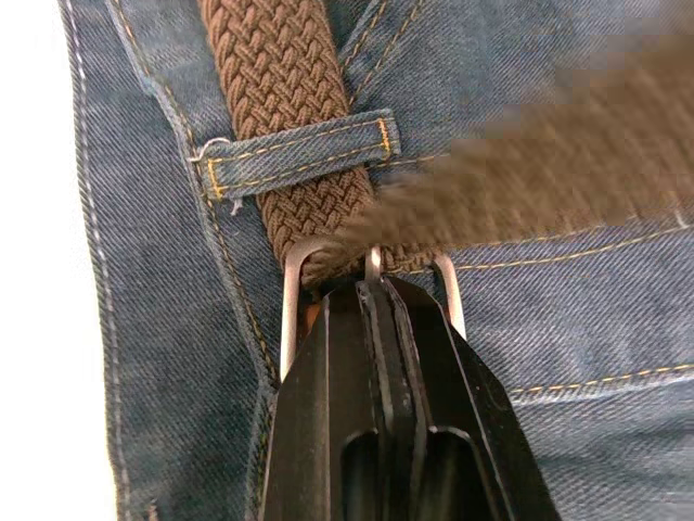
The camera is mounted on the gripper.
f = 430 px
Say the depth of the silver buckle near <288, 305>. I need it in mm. 89 millimeters.
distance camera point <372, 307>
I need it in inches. Estimated at 2.9 inches.
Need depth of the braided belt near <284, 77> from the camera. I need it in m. About 0.098 meters.
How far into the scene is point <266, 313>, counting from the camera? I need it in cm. Estimated at 9.7 centimeters.
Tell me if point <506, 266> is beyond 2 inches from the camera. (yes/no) yes
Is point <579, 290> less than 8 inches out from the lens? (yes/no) yes
